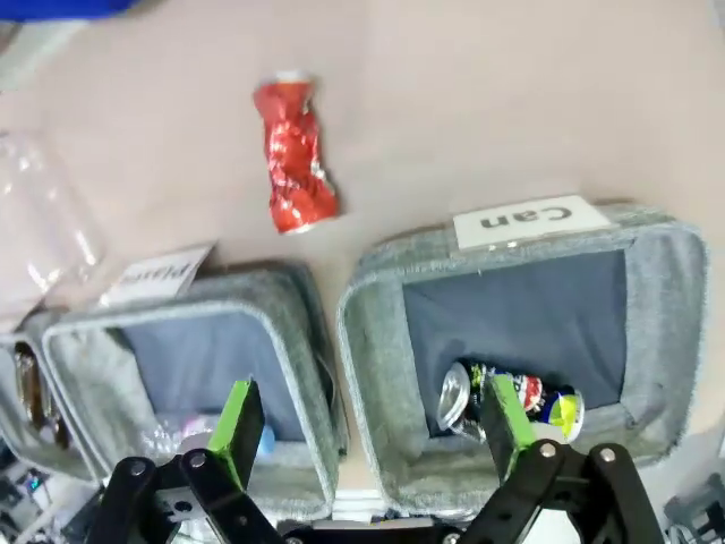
Please report the distance between the lens and the surface at (667, 391). Use millimetres. Roughly is fine. Use a full sentence.
The depth of the surface at (667, 391) is 296mm.
For this image, is the surface at (141, 353) less than 300mm away from the camera?
no
closer to camera: the surface at (165, 220) or the surface at (504, 279)? Use a full sentence.
The nearer to the camera, of the surface at (165, 220) and the surface at (504, 279), is the surface at (504, 279).
Please identify which of the surface at (185, 160) and the surface at (434, 25) is nearest the camera. Use a full sentence.
Of the surface at (185, 160) and the surface at (434, 25), the lower depth value goes to the surface at (434, 25).
Distance, the surface at (165, 220) to the surface at (504, 279) (millimetres)? Roughly is fine. Use a full sentence.
The 3D distance between the surface at (165, 220) and the surface at (504, 279) comes to 329mm.
How far does the surface at (523, 397) lie from the point of view of this shot (millimetres)? Roughly is fine. Use a full sentence.
From where the picture was taken, the surface at (523, 397) is about 323mm away.
